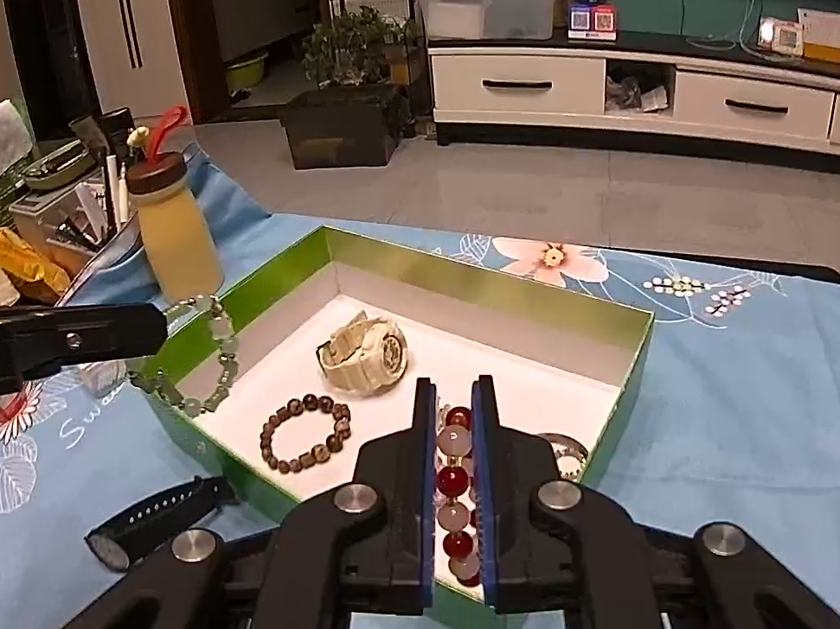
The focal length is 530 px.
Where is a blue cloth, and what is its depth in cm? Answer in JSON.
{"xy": [770, 422], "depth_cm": 31.2}
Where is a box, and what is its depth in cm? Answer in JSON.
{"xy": [506, 1], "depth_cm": 161.7}
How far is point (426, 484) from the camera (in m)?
0.087
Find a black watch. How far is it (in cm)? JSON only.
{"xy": [150, 524], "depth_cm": 24.8}
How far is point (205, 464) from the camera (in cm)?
30.1
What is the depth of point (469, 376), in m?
0.378
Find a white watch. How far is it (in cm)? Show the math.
Pixel: (362, 359)
Endpoints: (330, 384), (400, 329)
Apparent size = √((400 − 330)² + (384 − 329)²) = 89 px
Actual size ≈ 6.3 cm
Distance = focal length × actual size ÷ apparent size = 530 × 6.3 ÷ 89 = 37.5 cm
